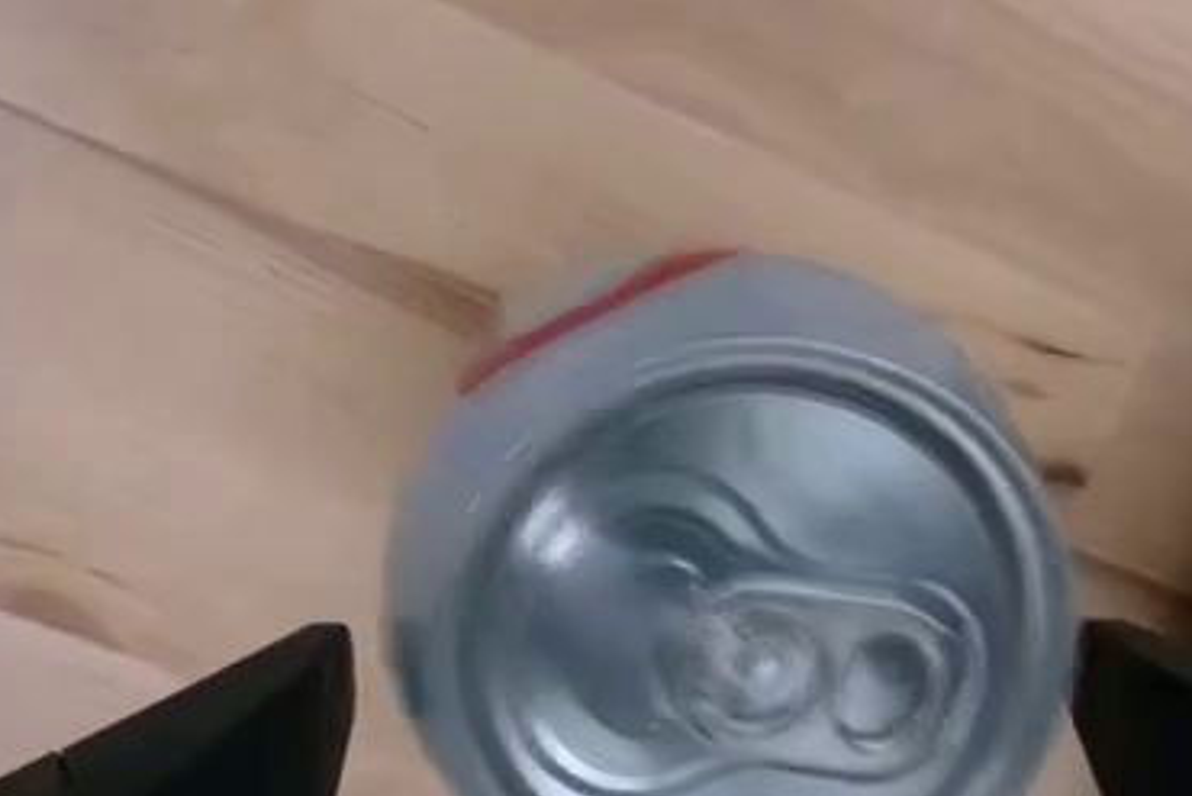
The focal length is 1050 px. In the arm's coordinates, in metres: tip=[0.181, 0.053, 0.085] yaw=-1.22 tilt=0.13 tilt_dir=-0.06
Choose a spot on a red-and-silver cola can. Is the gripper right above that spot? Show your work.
Red-and-silver cola can: at (726, 642)
Going straight down, the gripper lands at: (728, 659)
Error right in the image ≈ -0.004 m
Error up in the image ≈ 0.011 m
Image right, in the arm's axes = (cos(yaw), sin(yaw)) = (cos(-1.22), sin(-1.22)) = (0.344, -0.939)
Image up, in the arm's axes = (-sin(yaw), cos(yaw)) = (0.939, 0.344)
Move = error right × image right + error up × image up = -0.004 × (0.344, -0.939) + 0.011 × (0.939, 0.344) = (0.009, 0.008) m
Goal = tip + move = (0.181, 0.053) + (0.009, 0.008) = (0.190, 0.061) m
Distance to move = √(0.009² + 0.008²) = 0.012 m
Lined up (within 0.02 m)? 0.012 < 0.02, so yes
